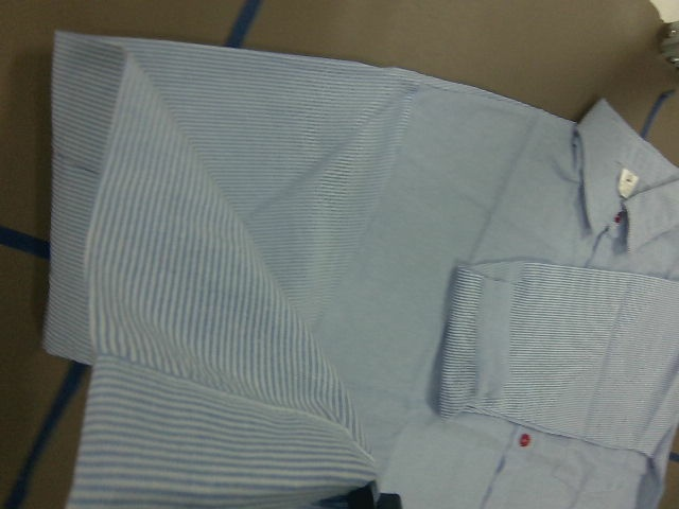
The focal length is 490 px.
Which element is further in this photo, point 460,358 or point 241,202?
point 460,358

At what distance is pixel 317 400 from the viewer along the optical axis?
0.581ft

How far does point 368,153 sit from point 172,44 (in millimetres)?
136

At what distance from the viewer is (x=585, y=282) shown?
0.424 m

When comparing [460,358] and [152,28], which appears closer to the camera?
[152,28]

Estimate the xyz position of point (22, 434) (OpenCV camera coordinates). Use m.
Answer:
(-0.174, 0.097, 0.269)

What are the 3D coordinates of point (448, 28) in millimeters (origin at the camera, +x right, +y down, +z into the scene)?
(76, -162, 347)

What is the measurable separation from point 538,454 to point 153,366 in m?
0.386

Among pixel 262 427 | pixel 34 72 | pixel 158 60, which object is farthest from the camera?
pixel 158 60

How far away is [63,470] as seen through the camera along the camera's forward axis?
280 millimetres

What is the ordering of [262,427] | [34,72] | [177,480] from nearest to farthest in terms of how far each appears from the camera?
[177,480]
[262,427]
[34,72]

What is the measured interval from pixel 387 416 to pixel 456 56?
0.266m

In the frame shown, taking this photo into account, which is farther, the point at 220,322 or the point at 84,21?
the point at 84,21

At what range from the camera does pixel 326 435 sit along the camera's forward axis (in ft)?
0.540

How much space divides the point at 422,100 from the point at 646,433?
0.396 metres

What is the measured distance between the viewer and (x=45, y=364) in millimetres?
269

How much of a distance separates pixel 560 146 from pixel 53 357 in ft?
1.283

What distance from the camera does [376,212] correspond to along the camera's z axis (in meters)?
0.341

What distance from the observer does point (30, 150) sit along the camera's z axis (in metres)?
0.254

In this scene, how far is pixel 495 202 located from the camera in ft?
1.255

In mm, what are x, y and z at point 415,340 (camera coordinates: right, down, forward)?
(56, 62, 366)

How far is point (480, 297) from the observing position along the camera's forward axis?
0.385 metres

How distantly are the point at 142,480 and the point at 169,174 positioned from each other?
12.7 cm
